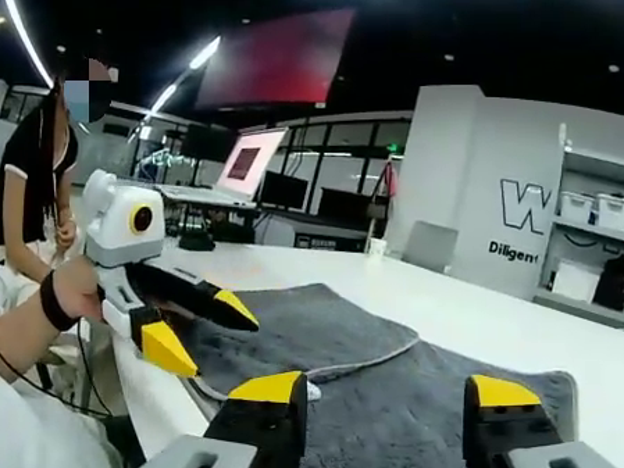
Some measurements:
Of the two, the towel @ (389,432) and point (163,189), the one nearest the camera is the towel @ (389,432).
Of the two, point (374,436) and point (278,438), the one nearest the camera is point (278,438).
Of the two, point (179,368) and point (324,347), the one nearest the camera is point (179,368).
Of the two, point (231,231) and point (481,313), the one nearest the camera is point (481,313).
